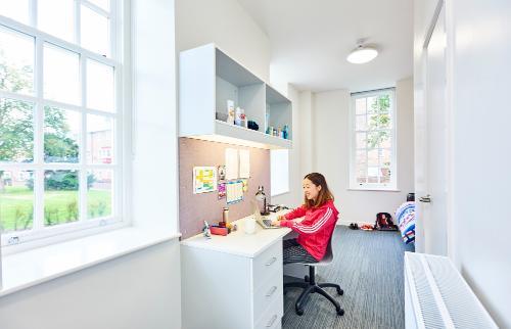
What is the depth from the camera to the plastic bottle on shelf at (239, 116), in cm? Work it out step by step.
Opposite edges: (240, 107), (239, 125)
True size across the view ~ 14.5 cm
Apparent size = sqrt((240 - 239)**2 + (125 - 107)**2) = 18 px
Focal length ~ 240 px
Depth = focal length * true size / apparent size = 240 * 14.5 / 18 = 193.3 cm
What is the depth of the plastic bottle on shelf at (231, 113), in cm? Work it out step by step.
Opposite edges: (230, 100), (230, 123)
True size across the view ~ 17.7 cm
Apparent size = 123 - 100 = 23 px
Depth = focal length * true size / apparent size = 240 * 17.7 / 23 = 184.7 cm
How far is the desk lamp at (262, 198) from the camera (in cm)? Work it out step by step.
Opposite edges: (258, 186), (265, 215)
True size across the view ~ 31.3 cm
Apparent size = sqrt((265 - 258)**2 + (215 - 186)**2) = 30 px
Depth = focal length * true size / apparent size = 240 * 31.3 / 30 = 250.4 cm
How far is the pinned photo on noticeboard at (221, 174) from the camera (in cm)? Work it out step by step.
Opposite edges: (221, 165), (221, 180)
True size across the view ~ 13.7 cm
Apparent size = 180 - 165 = 15 px
Depth = focal length * true size / apparent size = 240 * 13.7 / 15 = 219.2 cm
